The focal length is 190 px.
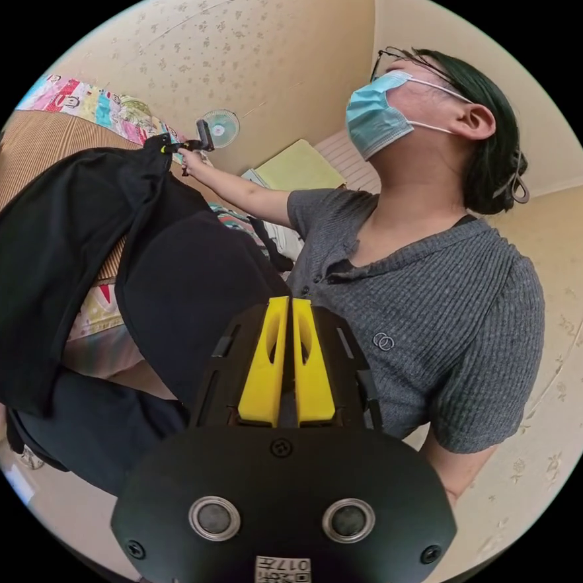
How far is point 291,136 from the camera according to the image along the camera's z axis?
2094 millimetres

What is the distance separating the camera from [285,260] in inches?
43.90

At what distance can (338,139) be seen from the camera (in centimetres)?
243.7

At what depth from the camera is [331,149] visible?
8.120 feet

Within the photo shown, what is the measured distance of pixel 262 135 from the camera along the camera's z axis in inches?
72.06

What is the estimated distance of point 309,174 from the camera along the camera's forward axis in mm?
2296

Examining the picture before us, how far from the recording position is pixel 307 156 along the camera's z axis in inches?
89.28
